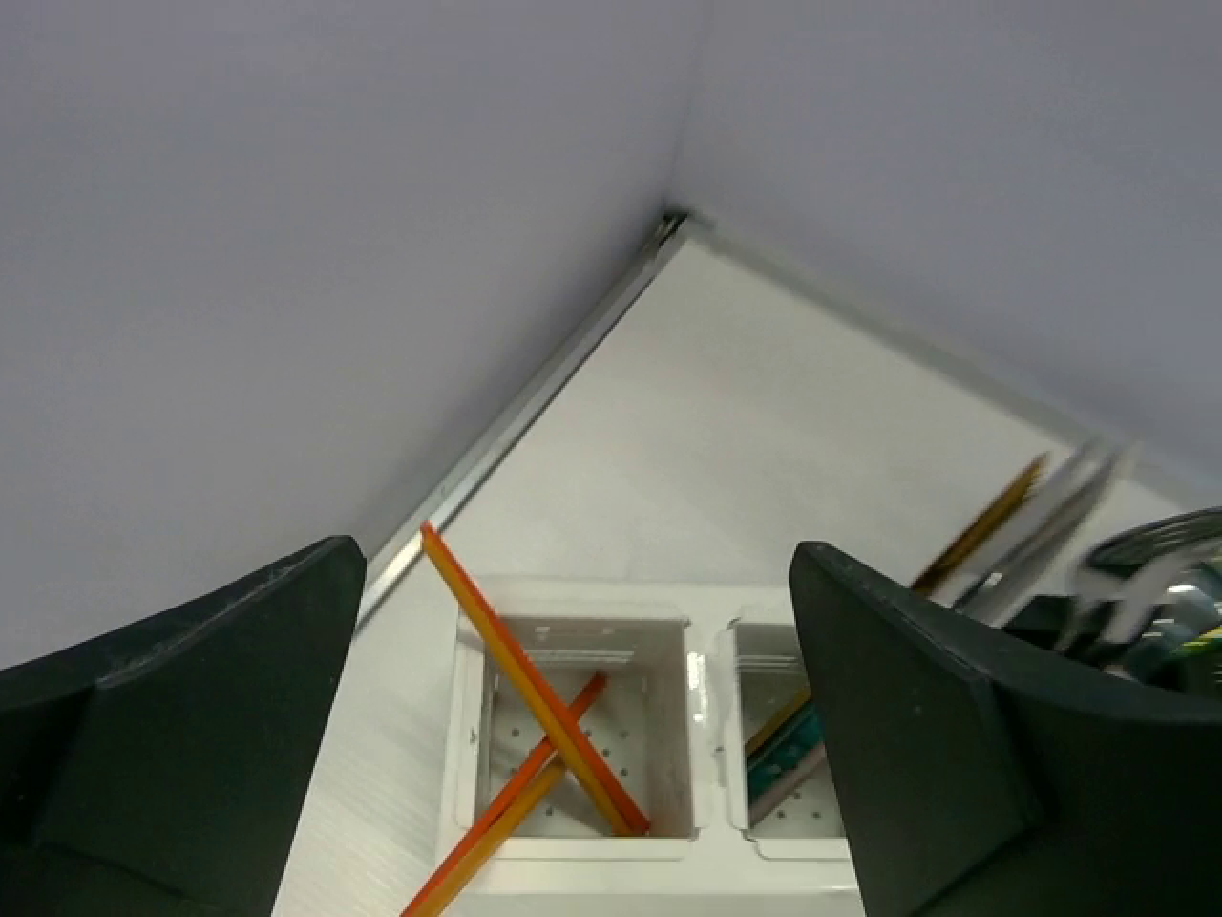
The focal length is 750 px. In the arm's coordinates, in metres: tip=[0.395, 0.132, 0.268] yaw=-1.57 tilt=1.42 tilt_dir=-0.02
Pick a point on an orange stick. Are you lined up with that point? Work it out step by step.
Orange stick: at (527, 774)
Going straight down, the gripper lands at: (541, 721)
Gap right in the picture ≈ -0.004 m
Gap up in the picture ≈ -0.018 m
Picture right, in the arm's axes = (cos(yaw), sin(yaw)) = (cos(-1.57), sin(-1.57)) = (0.001, -1.000)
Picture up, in the arm's axes = (-sin(yaw), cos(yaw)) = (1.000, 0.001)
Move = gap right * picture right + gap up * picture up = -0.004 * (0.001, -1.000) + (-0.018) * (1.000, 0.001) = (-0.018, 0.004) m
Target = tip + move = (0.395, 0.132) + (-0.018, 0.004) = (0.377, 0.136) m
Length of the move = sqrt((-0.018)^2 + 0.004^2) = 0.018 m
Lined up (within 0.02 m)? 0.018 < 0.02, so yes
